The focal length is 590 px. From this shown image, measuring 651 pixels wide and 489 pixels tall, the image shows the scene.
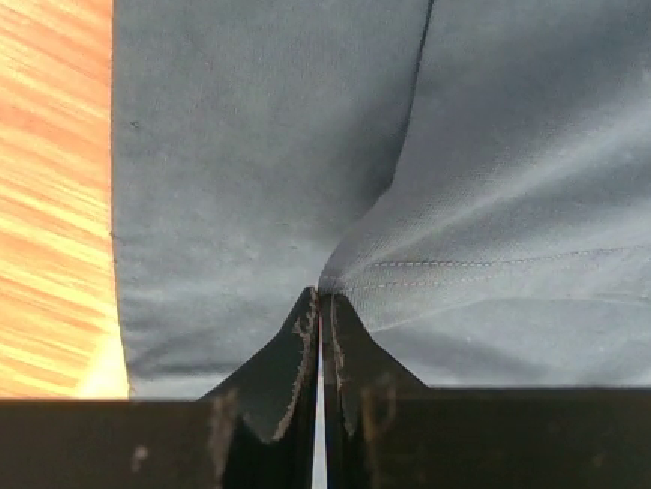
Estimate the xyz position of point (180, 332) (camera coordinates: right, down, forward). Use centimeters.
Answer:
(-4.8, 2.9, 19.7)

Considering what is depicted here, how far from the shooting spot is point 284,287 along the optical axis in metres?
0.189

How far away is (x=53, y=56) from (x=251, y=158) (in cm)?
5.4

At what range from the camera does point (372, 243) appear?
0.179 meters

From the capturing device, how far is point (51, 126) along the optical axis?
152 millimetres

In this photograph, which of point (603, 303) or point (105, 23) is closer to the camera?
point (105, 23)

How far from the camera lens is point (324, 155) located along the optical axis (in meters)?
0.163

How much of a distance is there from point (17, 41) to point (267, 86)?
60mm

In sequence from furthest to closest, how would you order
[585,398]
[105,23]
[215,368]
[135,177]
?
[215,368] > [135,177] > [105,23] > [585,398]

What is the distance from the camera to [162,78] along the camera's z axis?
146 millimetres

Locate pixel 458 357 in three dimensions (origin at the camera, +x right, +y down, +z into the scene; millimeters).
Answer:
(49, 42, 218)

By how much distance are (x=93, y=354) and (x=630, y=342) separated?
0.195 metres

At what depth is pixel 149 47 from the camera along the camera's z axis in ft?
0.464

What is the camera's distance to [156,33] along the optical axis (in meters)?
0.140

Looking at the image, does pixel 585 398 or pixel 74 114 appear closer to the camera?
pixel 585 398

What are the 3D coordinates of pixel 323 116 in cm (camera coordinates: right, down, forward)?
(-0.1, -3.4, 15.6)

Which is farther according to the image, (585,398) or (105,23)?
(105,23)

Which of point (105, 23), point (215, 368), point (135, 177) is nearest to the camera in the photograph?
point (105, 23)

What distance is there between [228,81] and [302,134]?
0.94 inches

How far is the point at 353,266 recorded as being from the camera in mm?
184

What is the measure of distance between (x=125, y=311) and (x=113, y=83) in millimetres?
76

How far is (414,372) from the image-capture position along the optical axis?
220 mm

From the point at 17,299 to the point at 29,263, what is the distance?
0.61 inches
